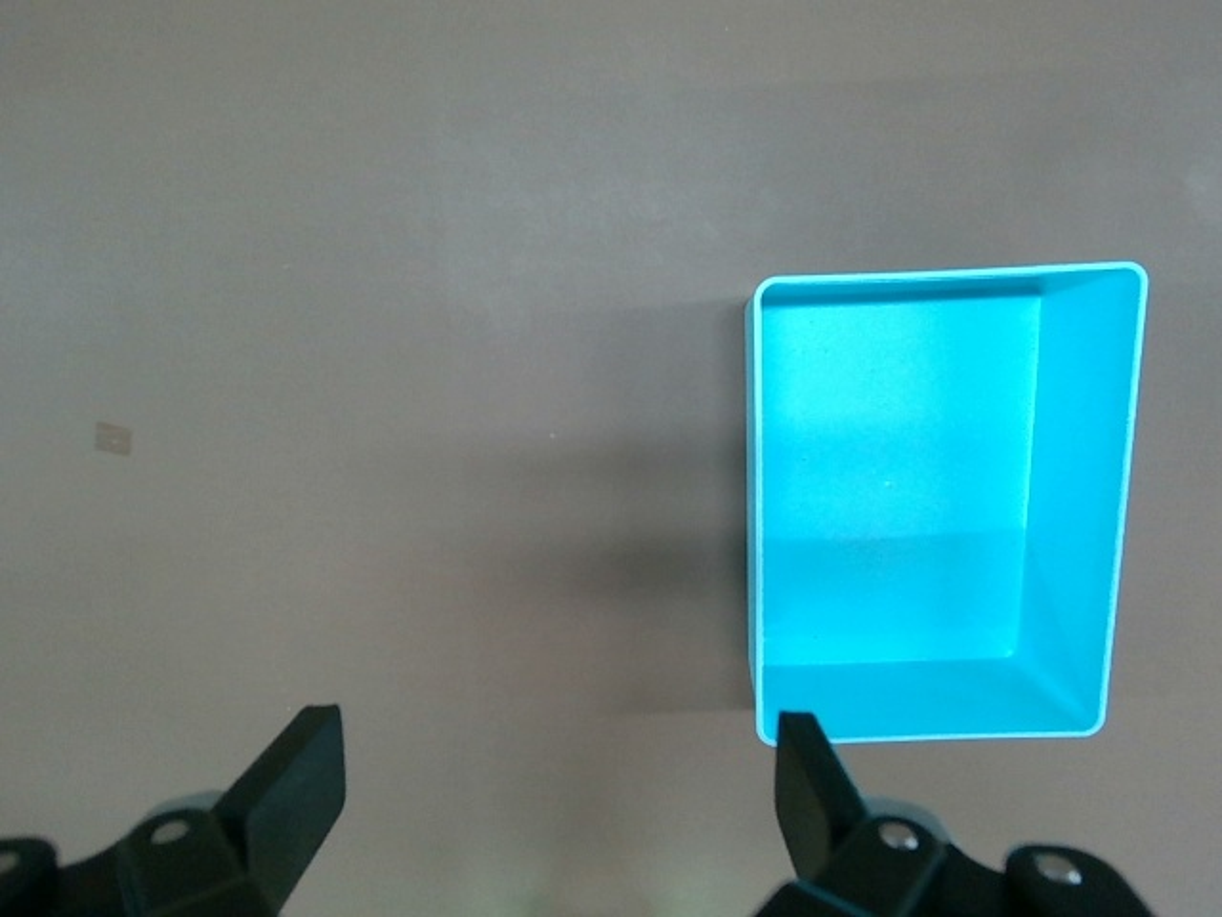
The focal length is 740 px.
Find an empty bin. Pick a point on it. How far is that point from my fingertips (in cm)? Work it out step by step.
Where the fingertips would meet: pixel (567, 730), depth ≈ 16.4 cm
Empty bin: pixel (1081, 495), depth ≈ 51.6 cm
Ahead = object depth − fingertip depth = 51.6 − 16.4 = 35.2 cm
Right of the fingertips ≈ 33.9 cm
Down from the fingertips ≈ -3.6 cm
Total distance = √(ahead² + right² + down²) = √(35.2² + 33.9² + (-3.6)²) = 49.0 cm
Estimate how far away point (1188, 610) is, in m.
0.591
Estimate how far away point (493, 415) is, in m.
0.574
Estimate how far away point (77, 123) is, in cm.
54.0
